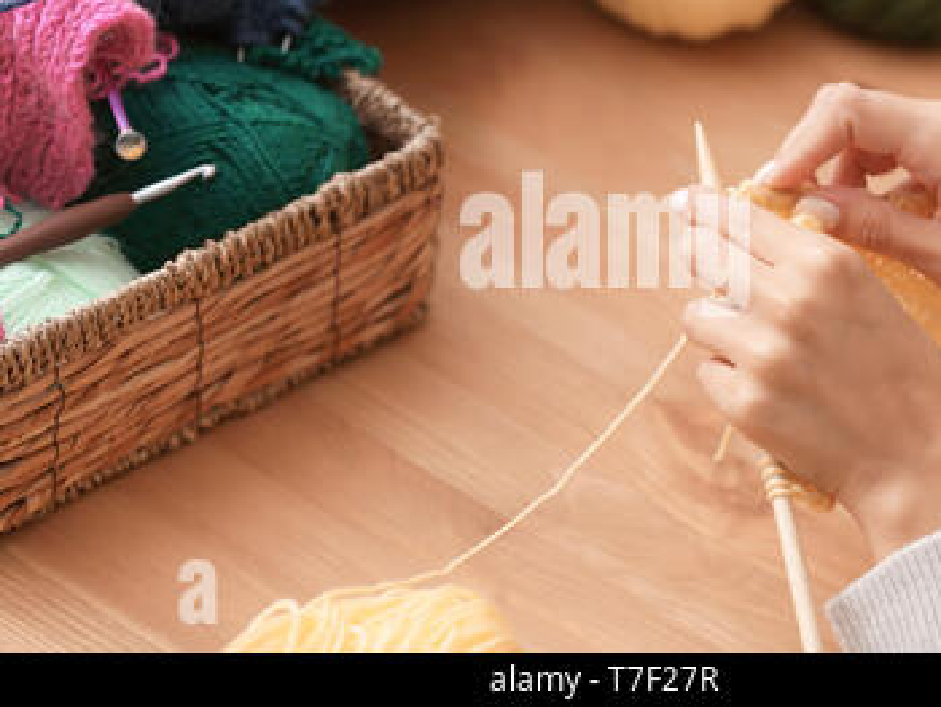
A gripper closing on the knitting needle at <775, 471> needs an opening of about 0.8 centimeters.
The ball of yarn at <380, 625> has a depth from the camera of 87.7 centimeters.
